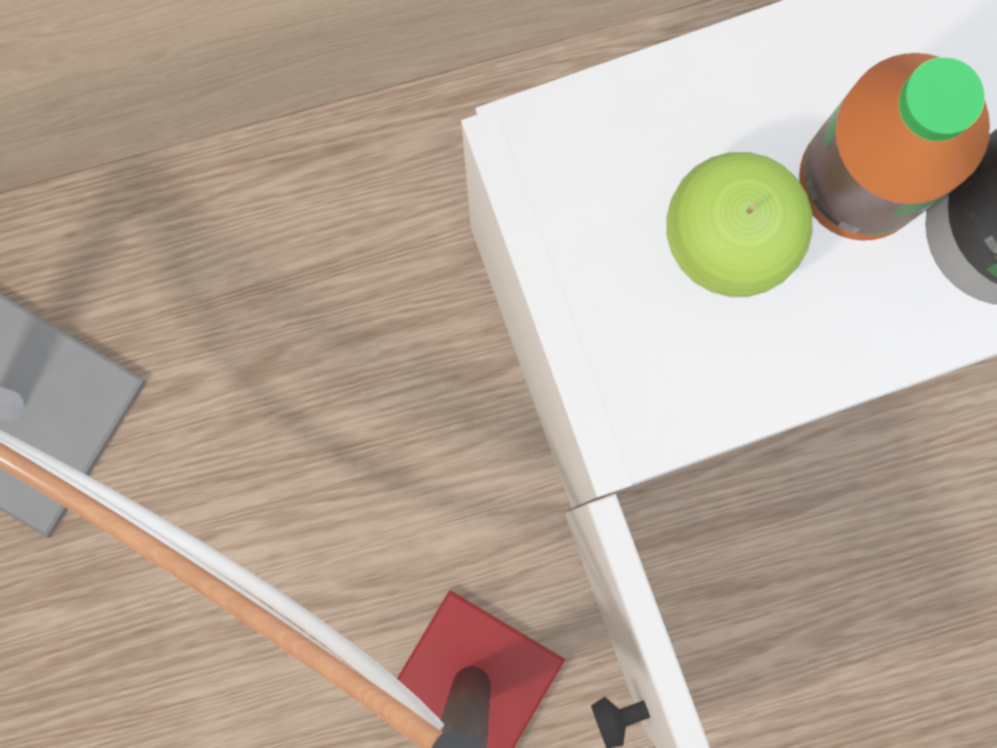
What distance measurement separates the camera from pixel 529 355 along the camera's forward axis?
915 millimetres

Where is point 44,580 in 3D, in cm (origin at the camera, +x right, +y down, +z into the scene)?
(-28.2, 12.9, 103.4)

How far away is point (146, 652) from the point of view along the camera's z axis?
1030 mm

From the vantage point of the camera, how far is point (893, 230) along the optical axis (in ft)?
2.496

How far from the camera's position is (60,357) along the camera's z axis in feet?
3.390

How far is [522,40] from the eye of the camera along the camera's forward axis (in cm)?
171.6

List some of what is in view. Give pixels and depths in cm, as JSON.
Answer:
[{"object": "bottle", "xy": [896, 145], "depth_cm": 66.2}]

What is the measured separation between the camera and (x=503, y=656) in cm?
101.5

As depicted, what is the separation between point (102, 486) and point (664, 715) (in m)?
0.311

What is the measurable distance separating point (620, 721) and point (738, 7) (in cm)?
46.9

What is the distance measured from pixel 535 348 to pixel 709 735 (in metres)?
0.320

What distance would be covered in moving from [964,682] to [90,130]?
1074mm

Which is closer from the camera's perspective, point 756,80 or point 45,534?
point 756,80

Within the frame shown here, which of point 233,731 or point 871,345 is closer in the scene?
point 871,345

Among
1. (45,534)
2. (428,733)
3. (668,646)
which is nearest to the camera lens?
(428,733)

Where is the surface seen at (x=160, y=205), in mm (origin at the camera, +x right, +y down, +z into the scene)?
(-215, -107, 1058)

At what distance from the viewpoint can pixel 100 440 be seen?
1.028m

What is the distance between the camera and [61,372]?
1.032m
